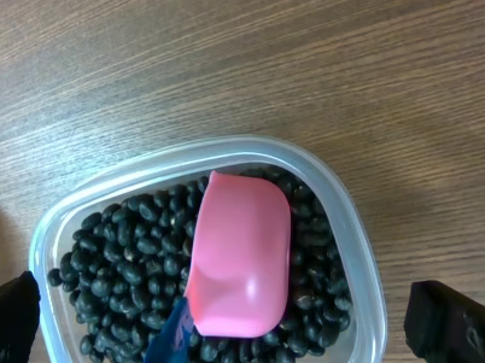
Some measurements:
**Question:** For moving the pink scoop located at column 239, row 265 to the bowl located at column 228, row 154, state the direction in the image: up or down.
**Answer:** up

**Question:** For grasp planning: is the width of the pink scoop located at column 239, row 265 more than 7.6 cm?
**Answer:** no

